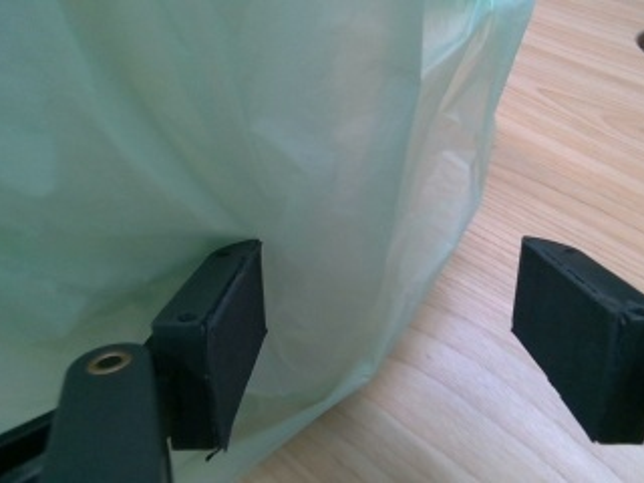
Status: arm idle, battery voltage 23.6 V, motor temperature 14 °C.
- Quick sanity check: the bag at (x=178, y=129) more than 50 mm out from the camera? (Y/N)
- Y
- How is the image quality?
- Slightly soft and grainy, but clear enough.
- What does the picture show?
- A black two-fingered gripper is next to a translucent pale green plastic bag on a light wood-grain surface.
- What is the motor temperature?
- 14 °C
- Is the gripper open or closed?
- The gripper is open.
